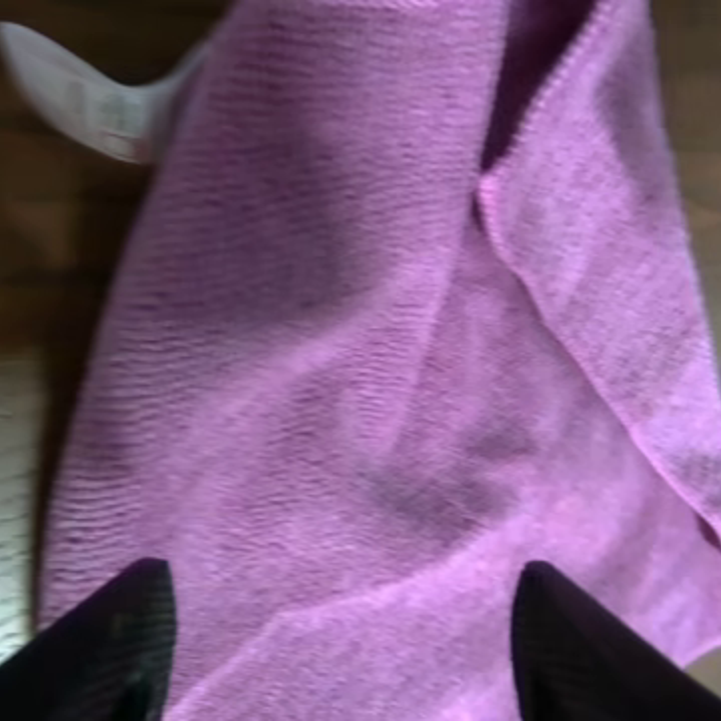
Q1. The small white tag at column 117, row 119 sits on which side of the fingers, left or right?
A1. Left

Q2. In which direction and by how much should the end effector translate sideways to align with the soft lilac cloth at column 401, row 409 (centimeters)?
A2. 1.7 cm to the right

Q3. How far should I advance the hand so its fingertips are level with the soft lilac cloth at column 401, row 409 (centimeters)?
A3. 6.9 cm

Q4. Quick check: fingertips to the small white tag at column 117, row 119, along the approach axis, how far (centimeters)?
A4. 5.7 cm

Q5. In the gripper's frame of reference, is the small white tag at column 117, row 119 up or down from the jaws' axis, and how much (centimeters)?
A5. 6.0 cm up

